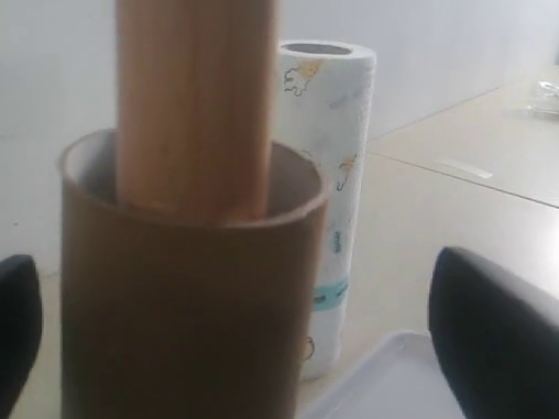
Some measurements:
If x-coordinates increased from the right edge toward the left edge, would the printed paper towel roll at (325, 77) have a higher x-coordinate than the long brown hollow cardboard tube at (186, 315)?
no
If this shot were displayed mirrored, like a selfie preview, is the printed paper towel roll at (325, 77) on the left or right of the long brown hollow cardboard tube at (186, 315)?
left
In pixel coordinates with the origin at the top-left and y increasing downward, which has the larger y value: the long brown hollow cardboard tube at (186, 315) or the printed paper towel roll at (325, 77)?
the long brown hollow cardboard tube
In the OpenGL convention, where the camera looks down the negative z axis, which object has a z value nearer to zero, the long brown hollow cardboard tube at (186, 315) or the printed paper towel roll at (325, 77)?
the long brown hollow cardboard tube
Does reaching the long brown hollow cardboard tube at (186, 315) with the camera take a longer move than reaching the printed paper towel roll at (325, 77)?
no
